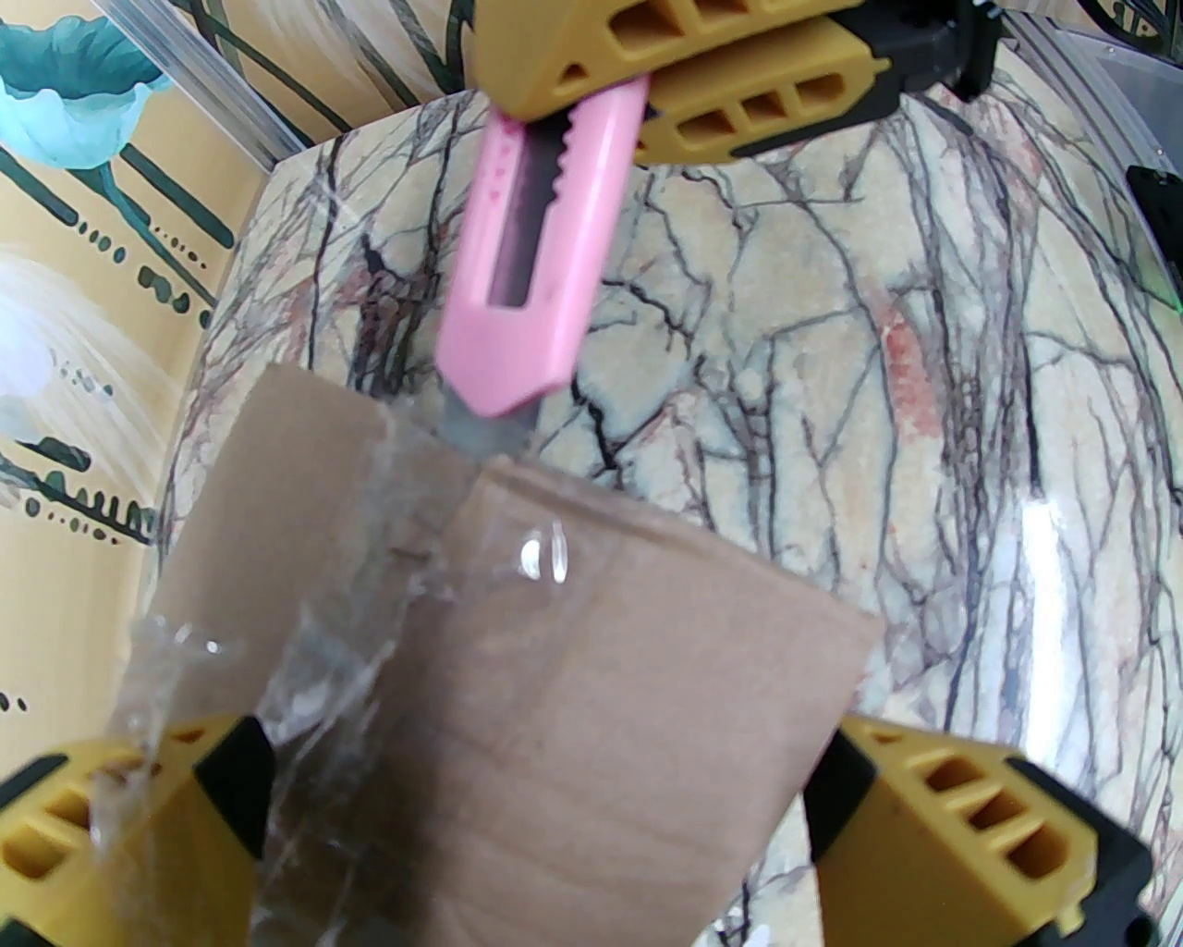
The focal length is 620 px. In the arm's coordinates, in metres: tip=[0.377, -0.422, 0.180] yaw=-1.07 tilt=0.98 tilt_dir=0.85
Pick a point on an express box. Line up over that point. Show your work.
Express box: at (601, 666)
Going straight down, the gripper lands at: (504, 739)
Gap right in the image ≈ 0.019 m
Gap up in the image ≈ 0.010 m
Image right, in the arm's axes = (cos(yaw), sin(yaw)) = (cos(-1.07), sin(-1.07)) = (0.480, -0.877)
Image up, in the arm's axes = (-sin(yaw), cos(yaw)) = (0.877, 0.480)
Move = gap right × image right + gap up × image up = 0.019 × (0.480, -0.877) + 0.010 × (0.877, 0.480) = (0.018, -0.012) m
Target = tip + move = (0.377, -0.422) + (0.018, -0.012) = (0.395, -0.434) m
Distance to move = √(0.018² + (-0.012)²) = 0.022 m
Lined up before the move (within 0.02 m)? 0.022 ≥ 0.02, so no
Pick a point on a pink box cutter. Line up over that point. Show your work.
Pink box cutter: at (528, 269)
Going straight down, the gripper lands at: (504, 739)
Gap right in the image ≈ 0.016 m
Gap up in the image ≈ 0.070 m
Image right, in the arm's axes = (cos(yaw), sin(yaw)) = (cos(-1.07), sin(-1.07)) = (0.480, -0.877)
Image up, in the arm's axes = (-sin(yaw), cos(yaw)) = (0.877, 0.480)
Move = gap right × image right + gap up × image up = 0.016 × (0.480, -0.877) + 0.070 × (0.877, 0.480) = (0.069, 0.020) m
Target = tip + move = (0.377, -0.422) + (0.069, 0.020) = (0.446, -0.402) m
Distance to move = √(0.069² + 0.020²) = 0.072 m
Lined up before the move (within 0.02 m)? 0.072 ≥ 0.02, so no
